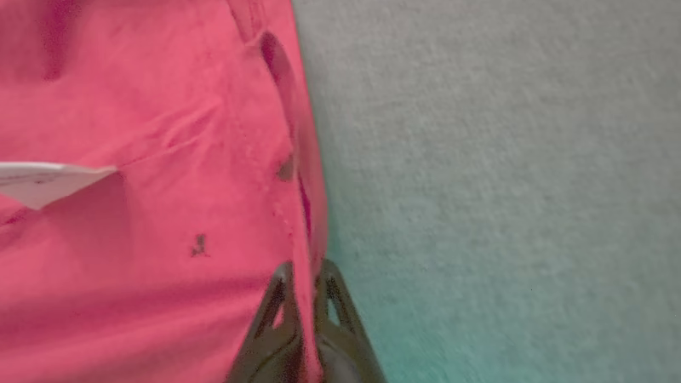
1. Depth of point x=650, y=320 from the viewer, in centimetres? Roughly is fine.
12
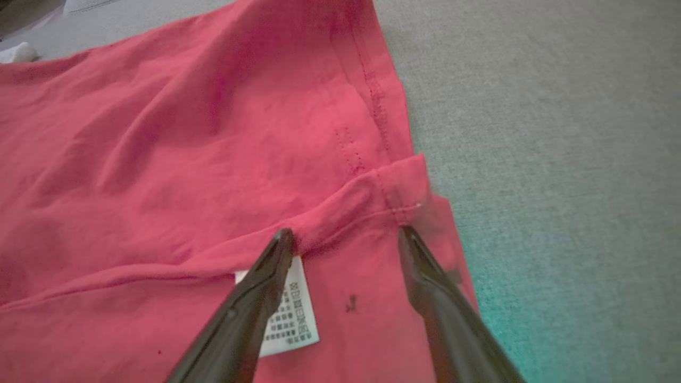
2. Depth of point x=296, y=197 from the viewer, in centimetres? Roughly is fine.
11
